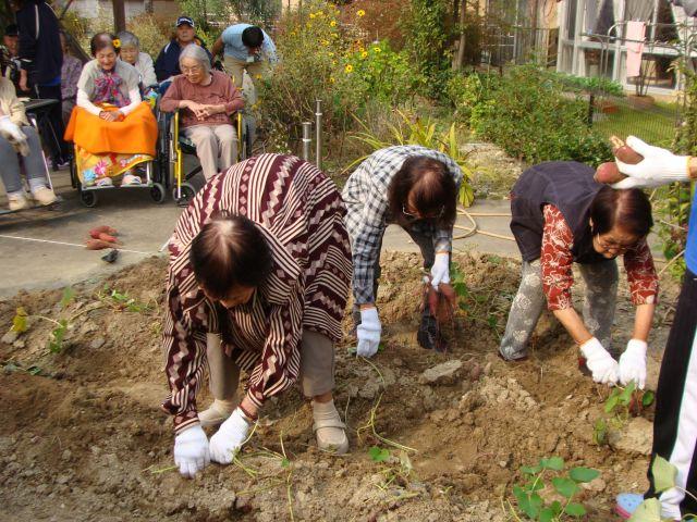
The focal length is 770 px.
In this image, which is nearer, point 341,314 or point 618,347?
point 341,314

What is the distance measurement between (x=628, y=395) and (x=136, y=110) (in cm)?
465

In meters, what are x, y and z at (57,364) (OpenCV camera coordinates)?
(-1.38, 0.49, 3.63)

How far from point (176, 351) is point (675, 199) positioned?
3.27m

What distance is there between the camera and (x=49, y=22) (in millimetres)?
6820

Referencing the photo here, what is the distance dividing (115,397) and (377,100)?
5.05 meters

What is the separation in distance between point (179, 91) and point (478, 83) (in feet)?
14.8

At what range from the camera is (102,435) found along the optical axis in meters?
2.96

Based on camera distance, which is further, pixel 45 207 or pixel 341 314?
pixel 45 207

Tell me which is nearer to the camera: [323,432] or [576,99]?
[323,432]

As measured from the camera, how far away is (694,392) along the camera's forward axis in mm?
2316

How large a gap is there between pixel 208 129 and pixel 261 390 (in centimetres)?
403

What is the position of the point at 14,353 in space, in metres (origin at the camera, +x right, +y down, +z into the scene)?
(-1.64, 0.46, 3.76)

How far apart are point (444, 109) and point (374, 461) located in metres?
7.55

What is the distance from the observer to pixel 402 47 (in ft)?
40.0

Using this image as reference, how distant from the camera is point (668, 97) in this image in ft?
32.9

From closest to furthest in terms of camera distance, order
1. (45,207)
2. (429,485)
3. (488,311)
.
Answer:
(429,485)
(488,311)
(45,207)

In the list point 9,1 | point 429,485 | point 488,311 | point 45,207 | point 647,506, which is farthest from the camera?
point 9,1

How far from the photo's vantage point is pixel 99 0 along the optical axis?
75.8ft

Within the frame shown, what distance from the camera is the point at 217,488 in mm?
2646

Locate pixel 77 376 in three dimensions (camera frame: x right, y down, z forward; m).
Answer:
(-1.26, 0.54, 3.55)

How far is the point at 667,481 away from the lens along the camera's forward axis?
2207mm

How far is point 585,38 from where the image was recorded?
12.0 meters
